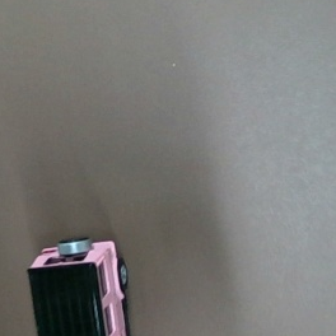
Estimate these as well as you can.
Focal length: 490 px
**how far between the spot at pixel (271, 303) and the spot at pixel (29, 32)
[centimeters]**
23.9

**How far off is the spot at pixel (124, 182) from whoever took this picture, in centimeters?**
32.7

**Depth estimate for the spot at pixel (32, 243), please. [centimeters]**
33.4

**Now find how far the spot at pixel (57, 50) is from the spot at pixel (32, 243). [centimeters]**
13.2

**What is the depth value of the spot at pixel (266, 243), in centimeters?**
31.7

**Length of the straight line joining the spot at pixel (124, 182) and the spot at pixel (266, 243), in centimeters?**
10.0

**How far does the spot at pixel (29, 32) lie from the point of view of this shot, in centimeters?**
33.2

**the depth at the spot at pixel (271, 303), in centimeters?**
31.7

